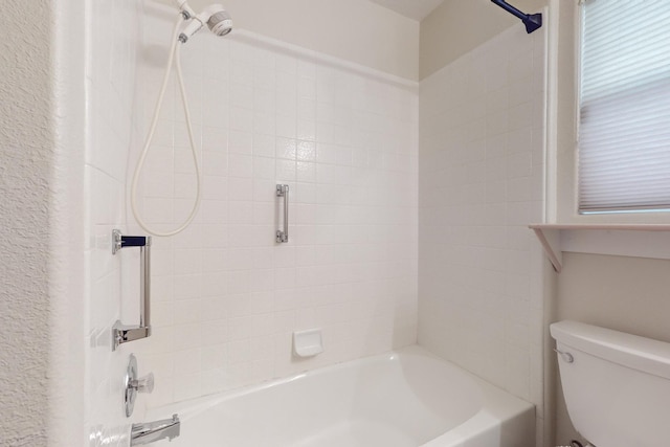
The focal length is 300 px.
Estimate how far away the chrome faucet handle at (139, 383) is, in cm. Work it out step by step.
Edges: (134, 355), (128, 418)
True size: about 19.1 cm
Apparent size = sqrt((134 - 128)^2 + (418 - 355)^2) = 63 px
Distance from the camera = focal length * true size / apparent size = 300 * 19.1 / 63 = 91.0 cm
